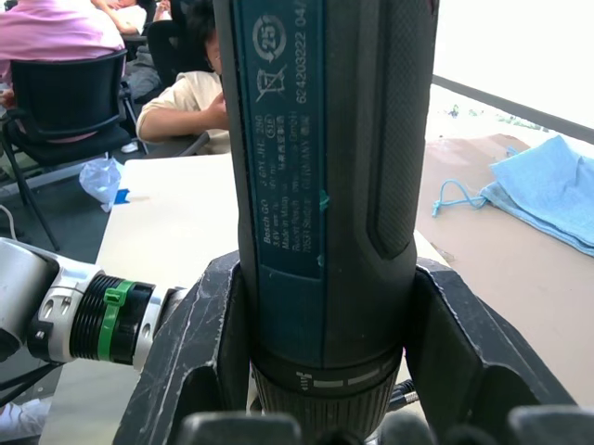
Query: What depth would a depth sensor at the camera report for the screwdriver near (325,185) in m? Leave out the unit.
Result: 0.058
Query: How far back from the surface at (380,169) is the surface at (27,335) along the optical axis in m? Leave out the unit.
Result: 0.155
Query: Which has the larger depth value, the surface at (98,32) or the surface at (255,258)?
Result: surface at (98,32)
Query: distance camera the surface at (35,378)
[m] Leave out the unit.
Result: 0.256
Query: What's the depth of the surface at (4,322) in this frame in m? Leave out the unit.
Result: 0.207
